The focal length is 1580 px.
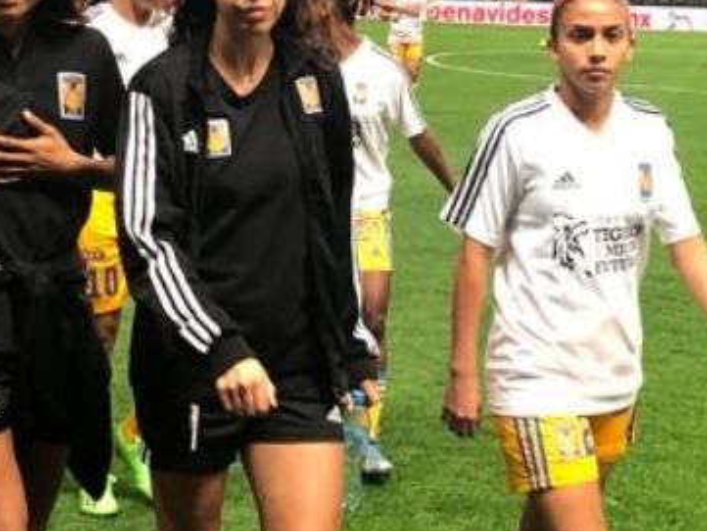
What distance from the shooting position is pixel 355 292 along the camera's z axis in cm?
403

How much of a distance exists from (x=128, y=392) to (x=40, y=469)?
12.6 ft

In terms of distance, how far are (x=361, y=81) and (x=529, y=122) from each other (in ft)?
8.08

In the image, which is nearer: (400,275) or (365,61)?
(365,61)

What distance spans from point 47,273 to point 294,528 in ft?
3.05

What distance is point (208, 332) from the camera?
3.68 m

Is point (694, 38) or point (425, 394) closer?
point (425, 394)

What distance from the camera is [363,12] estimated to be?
23.7 feet

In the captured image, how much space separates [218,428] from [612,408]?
1125mm

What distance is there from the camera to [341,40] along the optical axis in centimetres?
629

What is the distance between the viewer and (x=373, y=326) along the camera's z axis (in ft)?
21.7

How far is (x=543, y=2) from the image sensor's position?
155 ft

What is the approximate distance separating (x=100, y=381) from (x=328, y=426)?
2.26 ft

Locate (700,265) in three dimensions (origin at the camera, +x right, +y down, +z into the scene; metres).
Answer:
(0.99, 0.00, 4.53)

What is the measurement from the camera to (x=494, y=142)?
4.35m

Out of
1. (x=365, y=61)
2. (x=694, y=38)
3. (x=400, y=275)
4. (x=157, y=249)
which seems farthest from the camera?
(x=694, y=38)

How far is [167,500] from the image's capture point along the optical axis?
4.06m

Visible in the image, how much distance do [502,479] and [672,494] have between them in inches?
29.5

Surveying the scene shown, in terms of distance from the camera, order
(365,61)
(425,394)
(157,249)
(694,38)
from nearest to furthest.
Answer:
(157,249) → (365,61) → (425,394) → (694,38)

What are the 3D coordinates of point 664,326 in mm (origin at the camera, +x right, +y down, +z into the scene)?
(1927, 374, 9806)

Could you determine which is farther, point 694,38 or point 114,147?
point 694,38

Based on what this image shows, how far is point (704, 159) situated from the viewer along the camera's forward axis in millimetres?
17258

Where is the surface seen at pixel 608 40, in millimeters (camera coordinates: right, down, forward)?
(682, -603, 4210)
